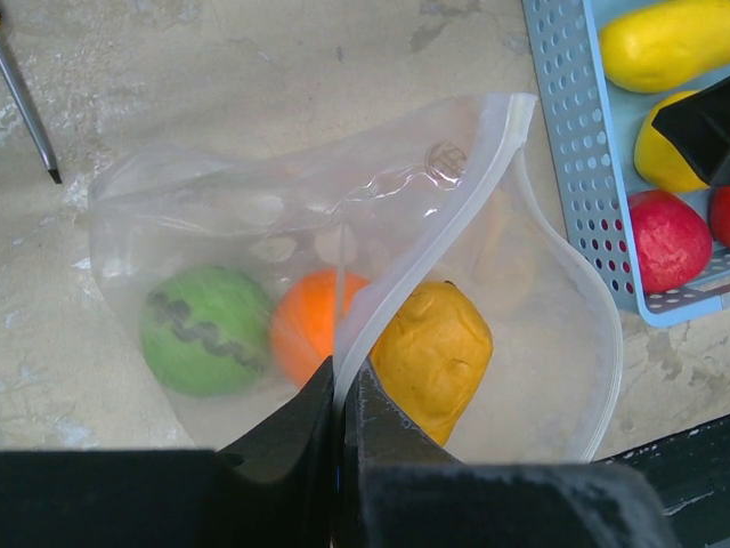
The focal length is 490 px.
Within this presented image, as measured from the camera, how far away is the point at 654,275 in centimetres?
33.6

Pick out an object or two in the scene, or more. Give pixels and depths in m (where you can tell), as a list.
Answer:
- whitish zipper (455, 210)
- clear zip-top bag (227, 210)
- dark-striped green fruit (205, 331)
- screwdriver (14, 93): 0.311 m

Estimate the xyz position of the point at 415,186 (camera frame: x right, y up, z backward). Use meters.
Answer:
(0.038, 0.064, -0.362)

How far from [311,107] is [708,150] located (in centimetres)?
25.6

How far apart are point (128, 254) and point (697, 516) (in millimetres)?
536

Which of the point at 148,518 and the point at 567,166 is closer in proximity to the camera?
the point at 148,518

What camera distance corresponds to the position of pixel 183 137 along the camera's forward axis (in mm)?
338

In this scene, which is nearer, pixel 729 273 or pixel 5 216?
pixel 5 216

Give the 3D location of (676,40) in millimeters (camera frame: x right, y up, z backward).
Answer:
(221, 165, -340)

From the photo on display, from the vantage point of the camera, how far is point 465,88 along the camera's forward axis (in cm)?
37.1

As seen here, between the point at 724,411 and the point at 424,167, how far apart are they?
1.202 ft

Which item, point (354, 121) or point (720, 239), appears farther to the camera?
point (720, 239)

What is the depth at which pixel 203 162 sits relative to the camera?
1.119 feet

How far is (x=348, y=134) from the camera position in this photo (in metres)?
0.358

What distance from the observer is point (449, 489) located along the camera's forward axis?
32 mm

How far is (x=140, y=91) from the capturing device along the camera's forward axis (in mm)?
330

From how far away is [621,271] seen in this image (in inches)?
13.05

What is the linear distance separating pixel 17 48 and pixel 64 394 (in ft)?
0.749
